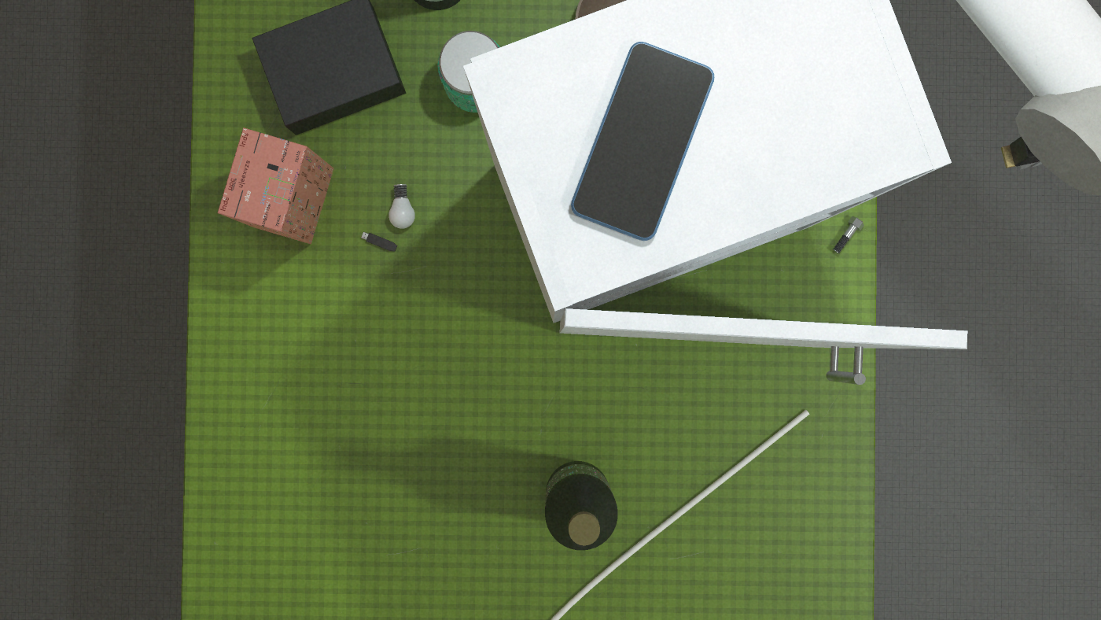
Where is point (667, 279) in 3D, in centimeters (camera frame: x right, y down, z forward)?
(13.8, -3.6, 151.6)

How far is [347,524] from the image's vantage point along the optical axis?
1.523 metres

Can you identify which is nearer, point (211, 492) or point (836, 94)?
point (836, 94)

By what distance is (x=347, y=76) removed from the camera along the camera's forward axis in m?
1.472

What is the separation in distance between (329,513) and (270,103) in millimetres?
493

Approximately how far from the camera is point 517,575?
1.521 metres

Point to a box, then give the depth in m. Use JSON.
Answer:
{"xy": [276, 186], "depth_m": 1.361}

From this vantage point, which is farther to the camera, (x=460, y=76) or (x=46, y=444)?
(x=46, y=444)

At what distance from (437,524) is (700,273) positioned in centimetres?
43.1

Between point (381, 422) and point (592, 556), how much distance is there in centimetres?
29.6

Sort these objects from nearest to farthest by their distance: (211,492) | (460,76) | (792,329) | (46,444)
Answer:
(792,329), (460,76), (211,492), (46,444)

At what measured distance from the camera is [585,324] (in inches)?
38.60

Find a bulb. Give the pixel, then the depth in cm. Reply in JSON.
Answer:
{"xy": [401, 208], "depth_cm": 150.3}

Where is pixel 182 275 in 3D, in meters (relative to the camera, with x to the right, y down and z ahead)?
(-0.637, -0.059, 2.222)

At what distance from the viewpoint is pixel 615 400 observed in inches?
60.10

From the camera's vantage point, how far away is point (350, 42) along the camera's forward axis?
1.473 metres

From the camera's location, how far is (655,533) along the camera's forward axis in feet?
4.973

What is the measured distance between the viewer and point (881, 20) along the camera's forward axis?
98.6 centimetres

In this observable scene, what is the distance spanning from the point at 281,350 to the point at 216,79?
33.3 cm
